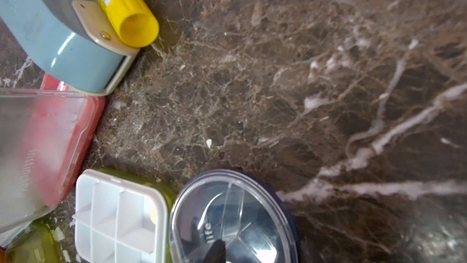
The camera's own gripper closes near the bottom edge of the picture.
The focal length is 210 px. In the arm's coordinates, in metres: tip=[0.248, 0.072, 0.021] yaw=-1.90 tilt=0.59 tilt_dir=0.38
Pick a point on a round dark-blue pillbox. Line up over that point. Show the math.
Round dark-blue pillbox: pixel (239, 204)
Going straight down, the gripper lands at: (264, 248)
Gap right in the picture ≈ -0.013 m
Gap up in the picture ≈ 0.018 m
Picture right, in the arm's axes = (cos(yaw), sin(yaw)) = (cos(-1.90), sin(-1.90)) = (-0.323, -0.946)
Picture up, in the arm's axes = (-sin(yaw), cos(yaw)) = (0.946, -0.323)
Move = gap right * picture right + gap up * picture up = -0.013 * (-0.323, -0.946) + 0.018 * (0.946, -0.323) = (0.021, 0.006) m
Goal = tip + move = (0.248, 0.072) + (0.021, 0.006) = (0.269, 0.078) m
Length of the move = sqrt(0.021^2 + 0.006^2) = 0.022 m
Lined up before the move (within 0.02 m)? 0.022 >= 0.02, so no
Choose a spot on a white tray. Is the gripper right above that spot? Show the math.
White tray: pixel (117, 226)
Going straight down, the gripper lands at: (264, 248)
Gap right in the picture ≈ -0.102 m
Gap up in the picture ≈ -0.007 m (as if seen from straight overhead; perspective puts the point's pixel above the landing spot)
Picture right, in the arm's axes = (cos(yaw), sin(yaw)) = (cos(-1.90), sin(-1.90)) = (-0.323, -0.946)
Picture up, in the arm's axes = (-sin(yaw), cos(yaw)) = (0.946, -0.323)
Move = gap right * picture right + gap up * picture up = -0.102 * (-0.323, -0.946) + (-0.007) * (0.946, -0.323) = (0.026, 0.099) m
Goal = tip + move = (0.248, 0.072) + (0.026, 0.099) = (0.274, 0.171) m
Length of the move = sqrt(0.026^2 + 0.099^2) = 0.102 m
Lined up (within 0.02 m)? 0.102 >= 0.02, so no
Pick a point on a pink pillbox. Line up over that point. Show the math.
Pink pillbox: pixel (92, 126)
Going straight down, the gripper lands at: (264, 248)
Gap right in the picture ≈ -0.151 m
Gap up in the picture ≈ 0.053 m
Picture right, in the arm's axes = (cos(yaw), sin(yaw)) = (cos(-1.90), sin(-1.90)) = (-0.323, -0.946)
Picture up, in the arm's axes = (-sin(yaw), cos(yaw)) = (0.946, -0.323)
Move = gap right * picture right + gap up * picture up = -0.151 * (-0.323, -0.946) + 0.053 * (0.946, -0.323) = (0.099, 0.126) m
Goal = tip + move = (0.248, 0.072) + (0.099, 0.126) = (0.347, 0.198) m
Length of the move = sqrt(0.099^2 + 0.126^2) = 0.160 m
Lined up before the move (within 0.02 m)? 0.160 >= 0.02, so no
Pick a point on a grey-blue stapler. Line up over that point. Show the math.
Grey-blue stapler: pixel (46, 33)
Going straight down, the gripper lands at: (264, 248)
Gap right in the picture ≈ -0.118 m
Gap up in the picture ≈ 0.100 m
Picture right, in the arm's axes = (cos(yaw), sin(yaw)) = (cos(-1.90), sin(-1.90)) = (-0.323, -0.946)
Picture up, in the arm's axes = (-sin(yaw), cos(yaw)) = (0.946, -0.323)
Move = gap right * picture right + gap up * picture up = -0.118 * (-0.323, -0.946) + 0.100 * (0.946, -0.323) = (0.133, 0.079) m
Goal = tip + move = (0.248, 0.072) + (0.133, 0.079) = (0.381, 0.151) m
Length of the move = sqrt(0.133^2 + 0.079^2) = 0.155 m
Lined up before the move (within 0.02 m)? 0.155 >= 0.02, so no
